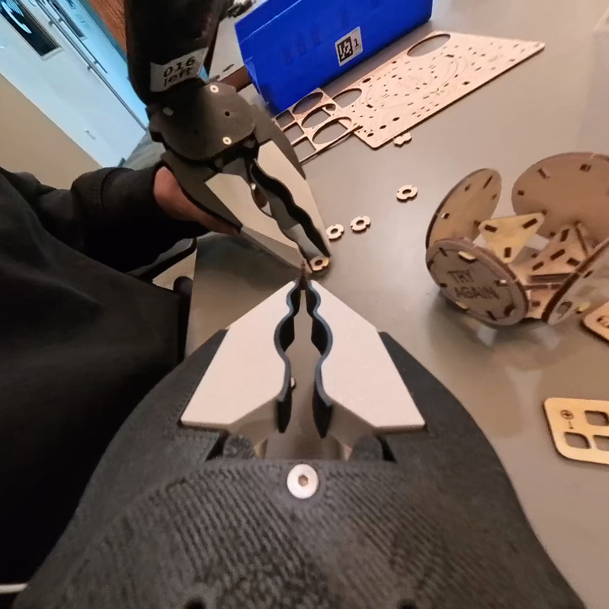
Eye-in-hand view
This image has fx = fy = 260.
straight-line distance the spot at pixel (42, 390) to the spot at pixel (39, 293) (centimetres) ... 7.3
depth of the spot at pixel (532, 276) (centimetres) ... 14.0
distance camera to the spot at pixel (21, 481) (centimetres) ... 13.2
farther from lens, the spot at pixel (203, 330) or the spot at pixel (42, 390) ... spot at pixel (203, 330)
